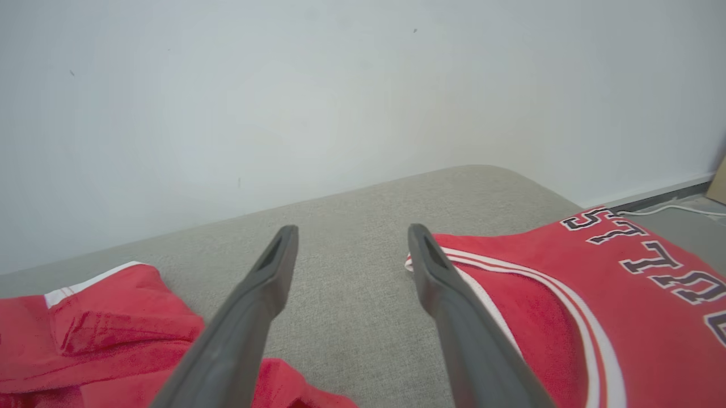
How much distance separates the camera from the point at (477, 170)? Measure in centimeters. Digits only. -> 41.6
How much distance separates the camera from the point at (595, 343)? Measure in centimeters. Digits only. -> 14.2
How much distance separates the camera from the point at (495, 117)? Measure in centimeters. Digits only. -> 54.8
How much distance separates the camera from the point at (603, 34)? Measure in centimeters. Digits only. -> 50.9
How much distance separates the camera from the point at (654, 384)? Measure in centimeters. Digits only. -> 12.2
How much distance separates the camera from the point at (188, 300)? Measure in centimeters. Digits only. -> 24.7
